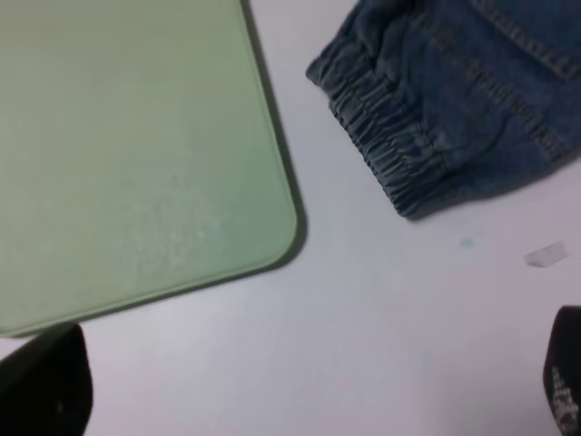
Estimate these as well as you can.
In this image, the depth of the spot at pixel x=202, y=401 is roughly 34.6 cm.
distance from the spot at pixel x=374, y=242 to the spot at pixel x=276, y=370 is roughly 10.1 cm
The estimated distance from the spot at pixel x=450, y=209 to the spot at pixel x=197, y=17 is 22.2 cm.
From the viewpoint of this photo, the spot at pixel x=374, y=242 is 35.3 cm away.
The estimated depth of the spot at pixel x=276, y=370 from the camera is 34.6 cm.
